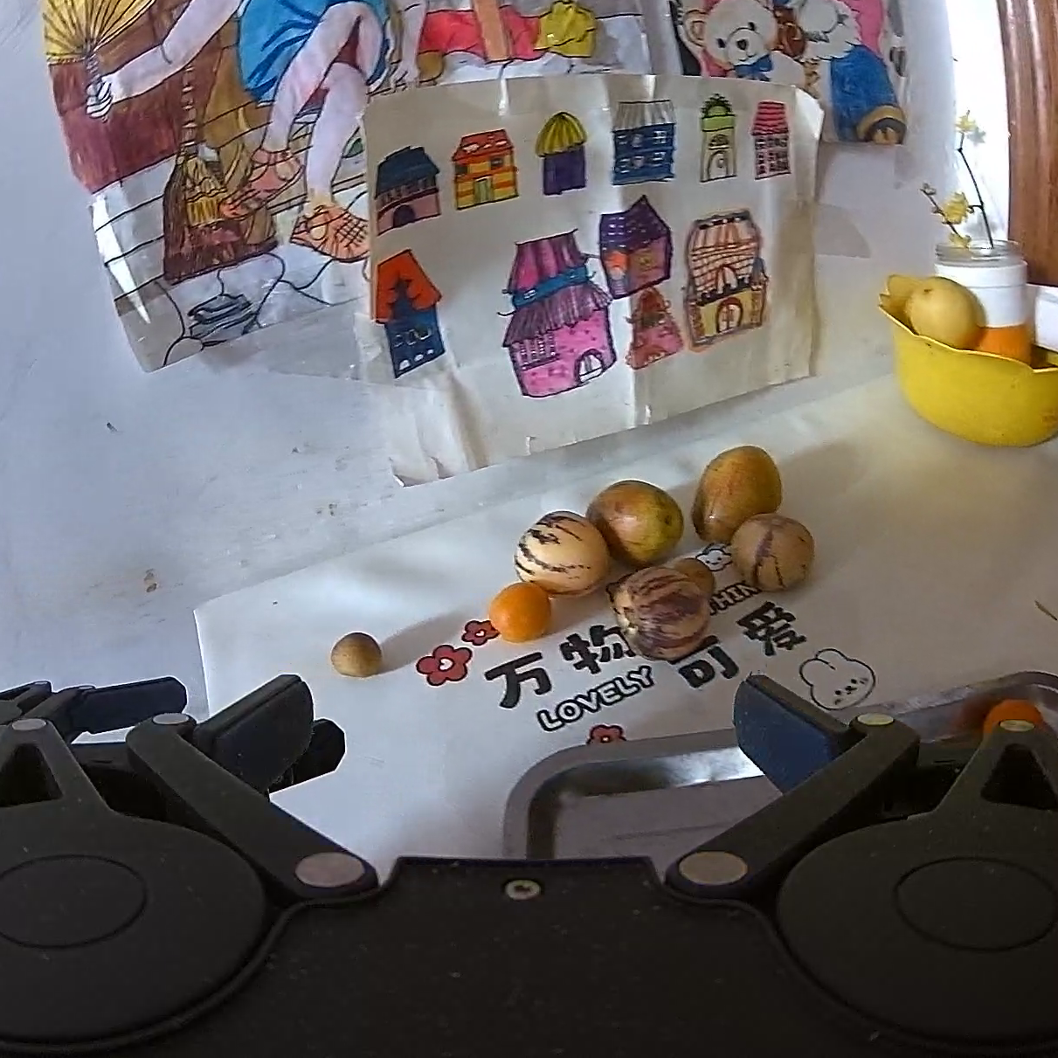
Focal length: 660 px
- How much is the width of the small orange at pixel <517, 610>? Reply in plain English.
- The estimated width of the small orange at pixel <517, 610> is 0.03m.
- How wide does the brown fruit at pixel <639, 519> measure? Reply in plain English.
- In reality, the brown fruit at pixel <639, 519> is 0.05m wide.
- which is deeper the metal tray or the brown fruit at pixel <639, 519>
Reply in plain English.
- Ranking the metal tray and the brown fruit at pixel <639, 519> by depth, the farther comes out as the brown fruit.
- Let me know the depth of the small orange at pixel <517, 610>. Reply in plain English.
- The distance between the lens and the small orange at pixel <517, 610> is 0.36m.
